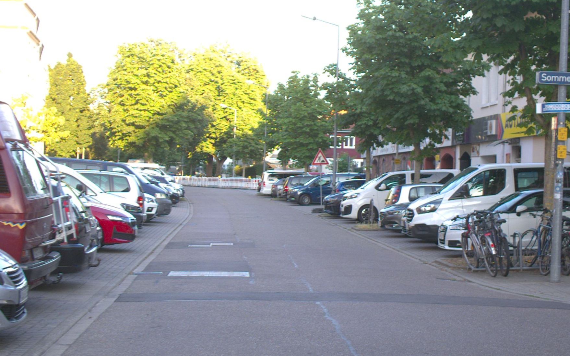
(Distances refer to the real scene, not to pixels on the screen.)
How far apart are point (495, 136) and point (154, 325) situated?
116ft

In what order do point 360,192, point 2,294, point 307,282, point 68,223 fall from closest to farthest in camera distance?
point 2,294 → point 68,223 → point 307,282 → point 360,192

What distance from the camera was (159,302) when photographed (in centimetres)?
1396

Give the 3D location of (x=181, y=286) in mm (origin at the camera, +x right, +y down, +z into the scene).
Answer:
(-1492, 1562, 16022)

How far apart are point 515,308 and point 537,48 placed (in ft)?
25.1

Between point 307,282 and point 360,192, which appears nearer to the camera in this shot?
point 307,282

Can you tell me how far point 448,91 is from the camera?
36.1 meters

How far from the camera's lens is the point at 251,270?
19.0m

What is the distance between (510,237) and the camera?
1848cm

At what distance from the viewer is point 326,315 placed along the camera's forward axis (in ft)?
41.7

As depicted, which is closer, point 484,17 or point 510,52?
point 510,52

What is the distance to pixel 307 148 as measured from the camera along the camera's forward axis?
73.3 metres

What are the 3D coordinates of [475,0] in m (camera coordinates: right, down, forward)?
(3.26, -3.03, 19.06)

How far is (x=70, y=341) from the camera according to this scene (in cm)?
1068

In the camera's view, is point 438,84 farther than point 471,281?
Yes

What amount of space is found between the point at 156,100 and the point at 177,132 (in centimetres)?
241

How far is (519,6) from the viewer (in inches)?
757

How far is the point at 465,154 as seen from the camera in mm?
52641

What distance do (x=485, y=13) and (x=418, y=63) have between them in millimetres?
13520

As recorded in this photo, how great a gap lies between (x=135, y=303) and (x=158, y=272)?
450 cm

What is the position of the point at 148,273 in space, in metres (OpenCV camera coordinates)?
(-2.26, 1.57, 18.35)

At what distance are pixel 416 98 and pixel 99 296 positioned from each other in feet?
68.2

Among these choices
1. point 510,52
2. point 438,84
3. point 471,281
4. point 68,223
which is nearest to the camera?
point 68,223
